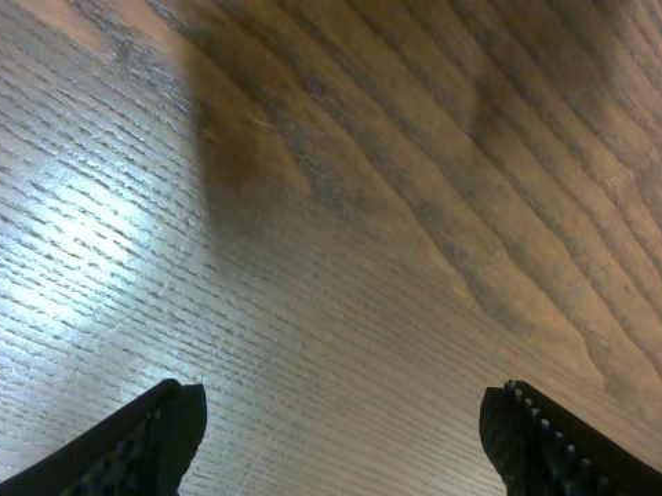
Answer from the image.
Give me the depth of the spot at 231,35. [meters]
Depth: 0.113 meters.
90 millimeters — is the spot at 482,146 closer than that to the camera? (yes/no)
No
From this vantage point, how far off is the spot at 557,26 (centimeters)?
Maybe 12.7 centimeters.
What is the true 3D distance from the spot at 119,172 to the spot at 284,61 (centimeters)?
Roughly 5.3 centimeters in a straight line.
